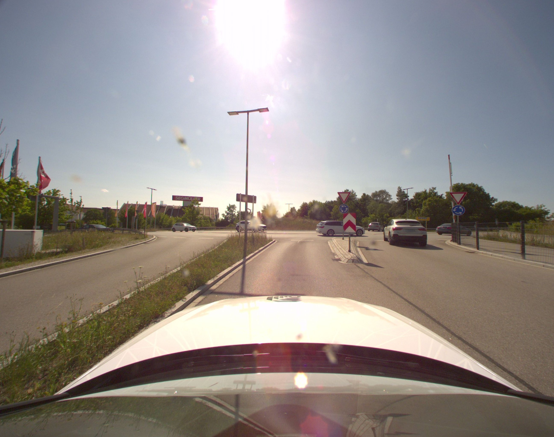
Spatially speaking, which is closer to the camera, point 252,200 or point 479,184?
point 252,200

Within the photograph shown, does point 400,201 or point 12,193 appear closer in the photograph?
point 12,193

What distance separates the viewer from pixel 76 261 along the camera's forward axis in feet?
24.9

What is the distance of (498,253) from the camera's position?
8.40 m

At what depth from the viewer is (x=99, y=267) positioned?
6727 mm

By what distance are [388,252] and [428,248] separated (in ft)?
9.86

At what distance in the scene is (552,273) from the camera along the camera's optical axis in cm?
542

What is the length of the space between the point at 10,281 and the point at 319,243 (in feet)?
39.1

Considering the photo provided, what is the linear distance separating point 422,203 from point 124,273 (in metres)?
72.7

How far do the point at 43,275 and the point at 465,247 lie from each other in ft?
54.9

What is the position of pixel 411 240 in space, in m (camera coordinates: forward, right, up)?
(11.31, 7.15, -1.27)

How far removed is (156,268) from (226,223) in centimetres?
6605

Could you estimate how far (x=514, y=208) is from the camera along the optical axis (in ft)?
197

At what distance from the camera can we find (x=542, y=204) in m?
50.1

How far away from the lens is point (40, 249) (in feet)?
34.2

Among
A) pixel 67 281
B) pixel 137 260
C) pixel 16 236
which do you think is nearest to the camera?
pixel 67 281

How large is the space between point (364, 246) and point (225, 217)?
67166 mm

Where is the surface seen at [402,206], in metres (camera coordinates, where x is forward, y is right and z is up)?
(69.40, 40.69, 3.61)

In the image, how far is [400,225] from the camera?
457 inches

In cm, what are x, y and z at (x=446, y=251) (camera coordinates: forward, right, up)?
(952, 762, -154)

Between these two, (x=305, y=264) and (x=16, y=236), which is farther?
(x=16, y=236)

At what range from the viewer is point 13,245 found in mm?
11780

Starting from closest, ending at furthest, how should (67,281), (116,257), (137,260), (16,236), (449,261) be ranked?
(67,281) → (449,261) → (137,260) → (116,257) → (16,236)
